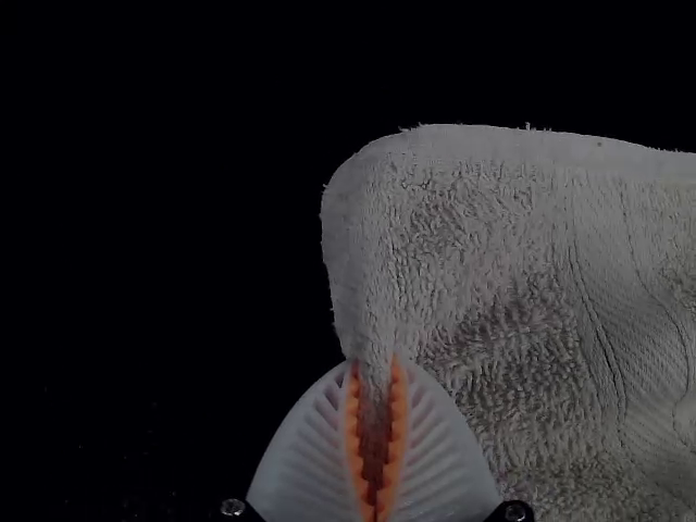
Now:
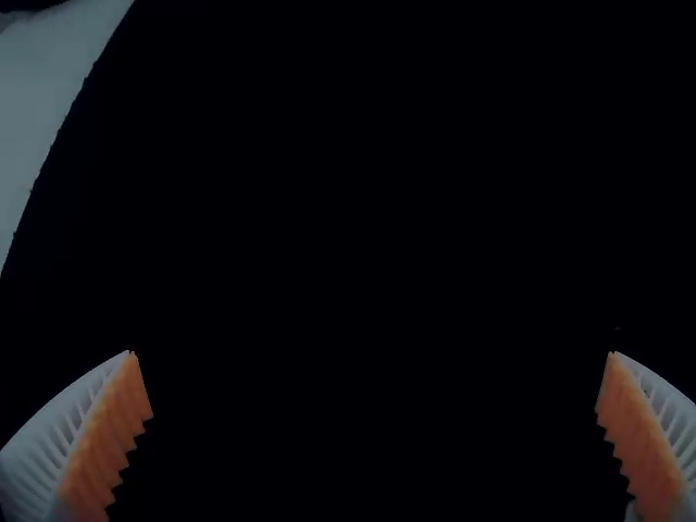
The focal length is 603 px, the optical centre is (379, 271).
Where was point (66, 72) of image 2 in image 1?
out of view
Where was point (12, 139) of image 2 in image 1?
out of view
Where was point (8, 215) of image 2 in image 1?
out of view
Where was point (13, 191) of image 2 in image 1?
out of view
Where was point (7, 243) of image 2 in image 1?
out of view
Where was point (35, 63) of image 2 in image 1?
out of view
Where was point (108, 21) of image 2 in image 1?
out of view
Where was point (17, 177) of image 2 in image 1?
out of view
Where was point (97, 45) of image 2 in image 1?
out of view
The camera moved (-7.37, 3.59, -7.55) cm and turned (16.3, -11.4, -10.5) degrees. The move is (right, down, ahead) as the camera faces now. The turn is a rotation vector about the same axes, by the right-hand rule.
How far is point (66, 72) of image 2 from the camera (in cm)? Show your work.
In image 1: out of view, so can't triangulate
Estimated depth ≈ 43.2 cm
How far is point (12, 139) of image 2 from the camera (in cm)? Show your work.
In image 1: out of view, so can't triangulate
Estimated depth ≈ 37.8 cm
